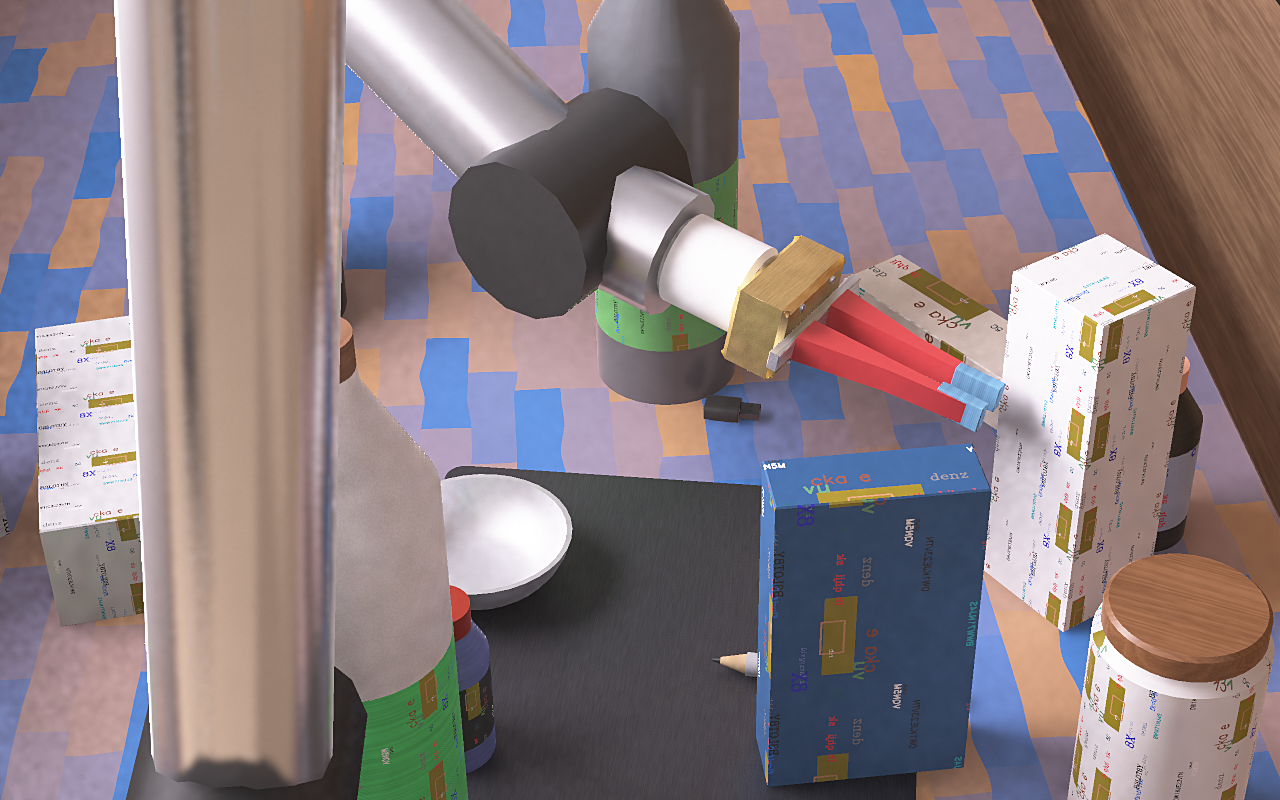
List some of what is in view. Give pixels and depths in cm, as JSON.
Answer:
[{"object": "bowl", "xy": [502, 537], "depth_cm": 122.2}]

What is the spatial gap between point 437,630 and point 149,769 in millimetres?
164

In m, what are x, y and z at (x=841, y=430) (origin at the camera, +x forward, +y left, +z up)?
(1.313, -0.123, -0.019)

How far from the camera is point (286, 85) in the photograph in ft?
1.982

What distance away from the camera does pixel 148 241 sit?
63.6 cm

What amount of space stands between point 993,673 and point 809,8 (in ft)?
2.661

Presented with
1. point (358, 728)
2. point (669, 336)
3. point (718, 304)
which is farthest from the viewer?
point (669, 336)

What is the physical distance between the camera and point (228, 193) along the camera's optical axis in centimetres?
61.7

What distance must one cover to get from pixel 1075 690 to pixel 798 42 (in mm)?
767

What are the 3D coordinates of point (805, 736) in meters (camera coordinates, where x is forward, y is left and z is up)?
(1.051, -0.081, -0.164)

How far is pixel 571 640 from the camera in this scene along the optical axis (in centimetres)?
115.9

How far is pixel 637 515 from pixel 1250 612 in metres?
0.396

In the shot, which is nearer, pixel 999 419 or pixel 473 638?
pixel 473 638

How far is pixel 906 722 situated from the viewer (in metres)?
1.053

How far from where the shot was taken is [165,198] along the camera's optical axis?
62.2 centimetres

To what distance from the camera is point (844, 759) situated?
106.3cm

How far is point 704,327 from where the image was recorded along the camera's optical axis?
131.1 centimetres

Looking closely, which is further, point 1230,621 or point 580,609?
point 580,609
